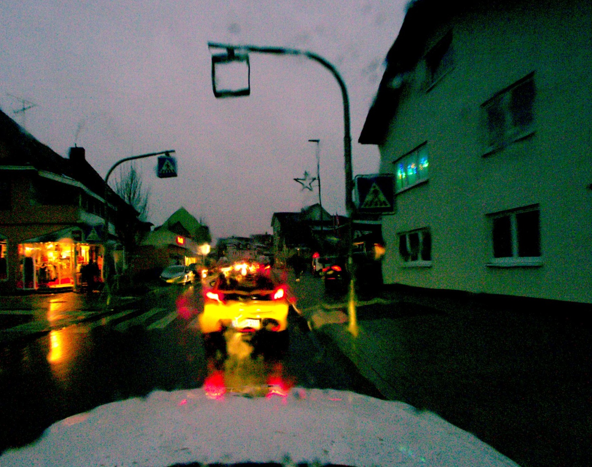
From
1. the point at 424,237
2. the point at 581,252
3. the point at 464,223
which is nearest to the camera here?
the point at 581,252

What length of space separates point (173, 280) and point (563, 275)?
20644 millimetres

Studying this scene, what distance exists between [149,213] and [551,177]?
15530 mm

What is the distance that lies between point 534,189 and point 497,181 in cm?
105

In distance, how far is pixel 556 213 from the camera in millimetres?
7557

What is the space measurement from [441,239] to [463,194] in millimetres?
1536

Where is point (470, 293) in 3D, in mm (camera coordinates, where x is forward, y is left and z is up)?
(9735, -4579, -1619)

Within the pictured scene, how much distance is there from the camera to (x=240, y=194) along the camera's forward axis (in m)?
6.15

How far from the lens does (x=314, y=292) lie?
51.0 ft

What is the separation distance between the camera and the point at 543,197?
7832mm

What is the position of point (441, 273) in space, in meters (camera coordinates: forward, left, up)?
(11.00, -4.35, -1.26)

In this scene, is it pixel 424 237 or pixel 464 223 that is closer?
pixel 464 223

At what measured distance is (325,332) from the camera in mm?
7048

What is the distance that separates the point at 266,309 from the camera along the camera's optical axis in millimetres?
6073

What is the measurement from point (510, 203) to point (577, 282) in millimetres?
2217

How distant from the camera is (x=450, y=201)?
10622 millimetres

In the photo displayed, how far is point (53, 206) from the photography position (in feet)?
56.9

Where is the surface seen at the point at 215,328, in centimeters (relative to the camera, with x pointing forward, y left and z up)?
(583, 149, -171)

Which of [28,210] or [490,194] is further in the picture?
[28,210]

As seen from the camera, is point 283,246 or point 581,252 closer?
point 581,252

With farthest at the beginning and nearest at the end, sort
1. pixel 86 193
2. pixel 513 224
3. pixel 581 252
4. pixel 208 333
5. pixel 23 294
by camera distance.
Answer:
pixel 86 193 → pixel 23 294 → pixel 513 224 → pixel 581 252 → pixel 208 333

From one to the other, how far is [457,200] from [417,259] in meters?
3.17

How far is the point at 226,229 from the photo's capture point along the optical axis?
607 cm
